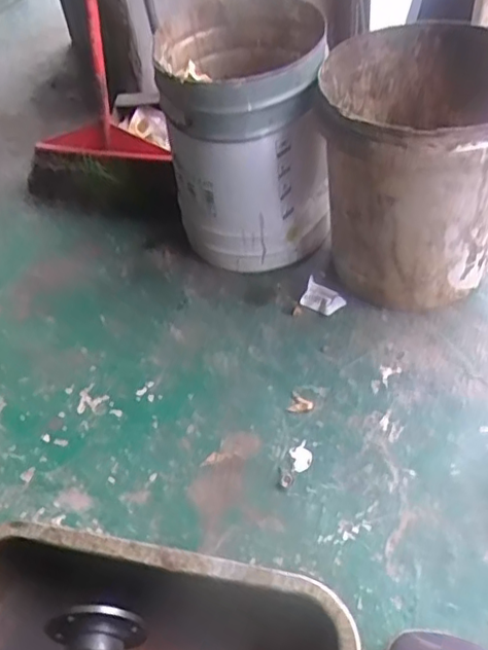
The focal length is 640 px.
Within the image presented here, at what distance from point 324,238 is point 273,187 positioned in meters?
0.18

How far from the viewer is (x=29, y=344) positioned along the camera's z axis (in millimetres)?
1022

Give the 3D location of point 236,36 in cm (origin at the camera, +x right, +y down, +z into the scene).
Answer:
(-1.3, -47.0, 106.3)

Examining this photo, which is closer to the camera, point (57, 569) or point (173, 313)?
point (57, 569)

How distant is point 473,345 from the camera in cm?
93.5

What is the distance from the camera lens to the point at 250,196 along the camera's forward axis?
961 millimetres

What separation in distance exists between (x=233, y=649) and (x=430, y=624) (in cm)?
21.3

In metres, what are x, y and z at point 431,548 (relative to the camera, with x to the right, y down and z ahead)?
(0.219, 0.261, 0.744)

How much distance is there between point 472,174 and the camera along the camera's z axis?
0.80 m

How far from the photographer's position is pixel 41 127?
1490mm

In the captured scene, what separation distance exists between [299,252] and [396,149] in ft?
1.06

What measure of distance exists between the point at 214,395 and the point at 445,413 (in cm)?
31.9

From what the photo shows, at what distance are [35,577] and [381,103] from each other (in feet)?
2.62

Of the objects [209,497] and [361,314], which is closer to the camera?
[209,497]

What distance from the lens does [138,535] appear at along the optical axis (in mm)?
773

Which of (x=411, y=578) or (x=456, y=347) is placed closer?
(x=411, y=578)

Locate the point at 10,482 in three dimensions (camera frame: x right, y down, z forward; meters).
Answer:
(-0.304, 0.206, 0.829)

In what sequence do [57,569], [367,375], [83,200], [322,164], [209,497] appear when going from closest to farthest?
[57,569], [209,497], [367,375], [322,164], [83,200]

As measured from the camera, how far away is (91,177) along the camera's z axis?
118.4cm

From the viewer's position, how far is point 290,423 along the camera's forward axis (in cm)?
87.9

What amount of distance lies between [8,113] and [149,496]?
1108mm

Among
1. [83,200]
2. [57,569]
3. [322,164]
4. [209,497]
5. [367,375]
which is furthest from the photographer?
[83,200]

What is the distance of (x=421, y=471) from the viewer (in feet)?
2.69
